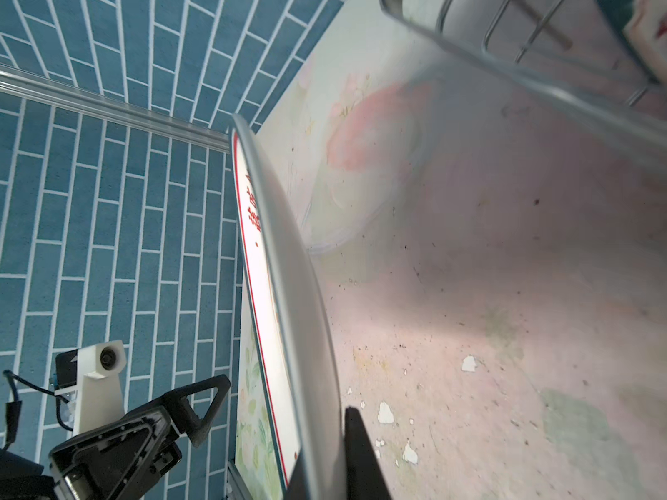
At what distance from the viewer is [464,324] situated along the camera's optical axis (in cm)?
19.8

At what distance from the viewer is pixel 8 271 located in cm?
50.0

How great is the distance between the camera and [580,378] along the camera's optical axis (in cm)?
14.3

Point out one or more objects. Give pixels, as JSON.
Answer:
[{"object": "plate", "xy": [272, 259]}]

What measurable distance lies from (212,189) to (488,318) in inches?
27.39

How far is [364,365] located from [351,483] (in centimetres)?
22.8

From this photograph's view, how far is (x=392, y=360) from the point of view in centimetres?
25.1

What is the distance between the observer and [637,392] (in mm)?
126

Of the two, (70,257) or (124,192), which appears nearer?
(70,257)

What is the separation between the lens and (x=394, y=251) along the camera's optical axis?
0.261 metres

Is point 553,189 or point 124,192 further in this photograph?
point 124,192

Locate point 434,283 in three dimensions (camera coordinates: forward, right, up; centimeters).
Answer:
(22.2, 8.0, -2.5)

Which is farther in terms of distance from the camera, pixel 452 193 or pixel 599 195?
pixel 452 193

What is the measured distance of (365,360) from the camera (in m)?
0.281

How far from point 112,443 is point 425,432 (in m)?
0.231

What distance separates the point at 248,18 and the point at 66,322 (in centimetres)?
60.4

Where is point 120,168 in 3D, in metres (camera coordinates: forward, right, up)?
(0.619, -0.465, 0.166)

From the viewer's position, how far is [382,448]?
25.0 cm
